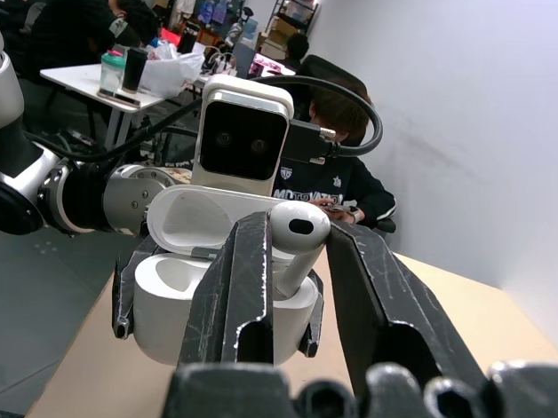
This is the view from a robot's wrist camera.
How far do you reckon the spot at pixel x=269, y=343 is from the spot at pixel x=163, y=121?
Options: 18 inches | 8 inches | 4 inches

8 inches

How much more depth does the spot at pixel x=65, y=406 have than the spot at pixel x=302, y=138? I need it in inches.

2 inches

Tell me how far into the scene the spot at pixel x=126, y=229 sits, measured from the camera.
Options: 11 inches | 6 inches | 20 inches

11 inches

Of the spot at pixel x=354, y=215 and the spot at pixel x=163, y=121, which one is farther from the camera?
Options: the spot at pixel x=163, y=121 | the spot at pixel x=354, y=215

the spot at pixel x=354, y=215

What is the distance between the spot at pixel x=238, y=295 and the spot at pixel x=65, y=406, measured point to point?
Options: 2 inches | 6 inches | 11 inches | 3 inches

11 inches

